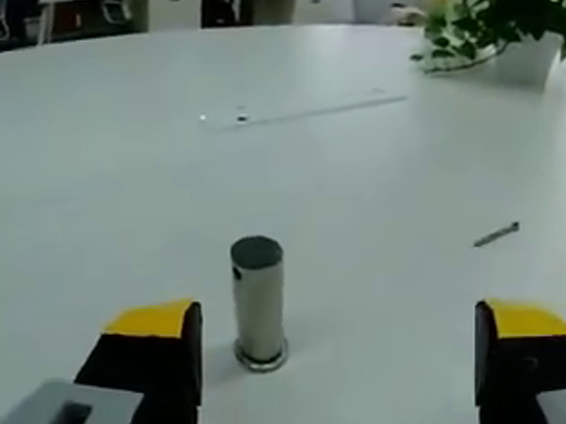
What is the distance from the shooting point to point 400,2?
1.463 m

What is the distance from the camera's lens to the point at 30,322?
0.554 feet

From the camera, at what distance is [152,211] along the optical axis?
0.858 ft

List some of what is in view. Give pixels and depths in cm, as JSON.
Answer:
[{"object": "bare pin", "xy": [254, 298], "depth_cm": 14.4}]

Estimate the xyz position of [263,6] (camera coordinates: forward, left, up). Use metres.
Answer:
(3.165, 0.214, 1.846)

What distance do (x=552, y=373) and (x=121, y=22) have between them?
4.231 metres

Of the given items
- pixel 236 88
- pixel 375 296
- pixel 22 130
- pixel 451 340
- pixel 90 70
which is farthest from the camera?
pixel 90 70

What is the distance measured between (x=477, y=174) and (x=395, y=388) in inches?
9.62

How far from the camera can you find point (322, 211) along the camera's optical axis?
276 millimetres

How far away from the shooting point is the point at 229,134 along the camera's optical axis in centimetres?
37.3

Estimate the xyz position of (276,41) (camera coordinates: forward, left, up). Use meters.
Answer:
(0.796, 0.020, 0.374)

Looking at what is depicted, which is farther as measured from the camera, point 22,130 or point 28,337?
point 22,130

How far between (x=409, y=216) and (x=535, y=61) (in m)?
0.638

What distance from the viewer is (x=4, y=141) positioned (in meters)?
0.322

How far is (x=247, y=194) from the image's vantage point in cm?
28.7

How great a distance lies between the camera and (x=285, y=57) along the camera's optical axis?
2.165ft

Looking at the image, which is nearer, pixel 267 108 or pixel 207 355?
pixel 207 355

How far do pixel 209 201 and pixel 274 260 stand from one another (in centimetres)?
14.9
